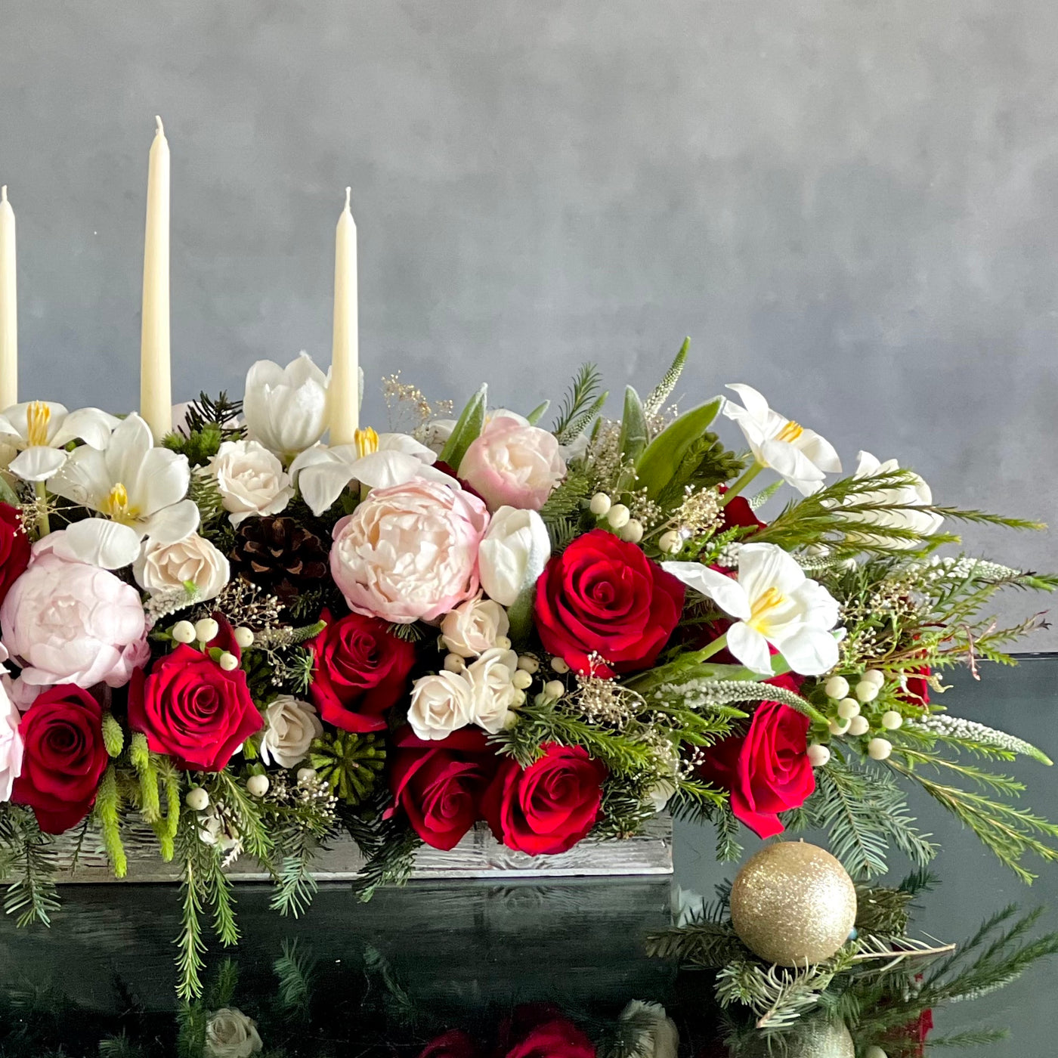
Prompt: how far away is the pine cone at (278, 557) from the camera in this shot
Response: Roughly 35.6in.

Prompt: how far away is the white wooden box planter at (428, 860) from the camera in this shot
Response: Roughly 38.5in.

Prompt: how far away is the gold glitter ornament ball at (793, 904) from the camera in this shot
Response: Roughly 33.1in.

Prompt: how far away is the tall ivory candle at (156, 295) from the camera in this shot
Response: Roughly 35.1in.

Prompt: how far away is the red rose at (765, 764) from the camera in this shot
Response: Roughly 35.6in.

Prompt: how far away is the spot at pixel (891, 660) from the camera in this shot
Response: Roughly 36.4in.

